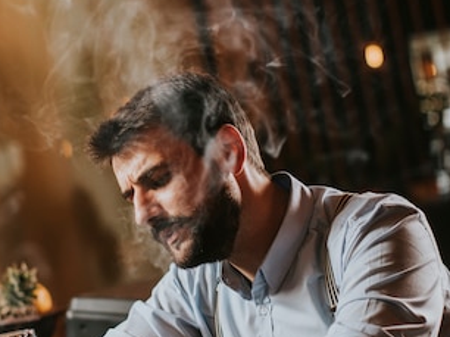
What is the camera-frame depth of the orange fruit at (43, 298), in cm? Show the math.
Opposite edges: (40, 283), (44, 313)
True span parallel to the image plane ≈ 8.5 cm
Apparent span = √((44 - 40)² + (313 - 283)²) = 30 px
Focal length ≈ 940 px
Depth = focal length · true span / apparent span = 940 · 8.5 / 30 = 266.3 cm
